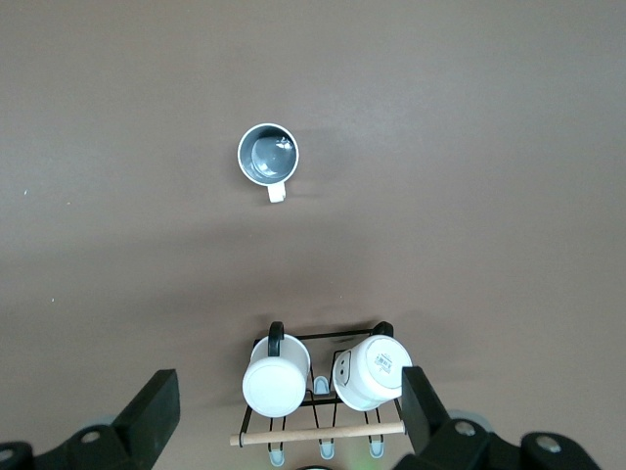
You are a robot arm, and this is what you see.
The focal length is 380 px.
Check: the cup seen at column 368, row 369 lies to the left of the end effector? no
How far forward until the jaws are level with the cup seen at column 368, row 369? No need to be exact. 32 cm
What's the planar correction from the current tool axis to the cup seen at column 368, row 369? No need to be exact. right 8 cm, then down 15 cm
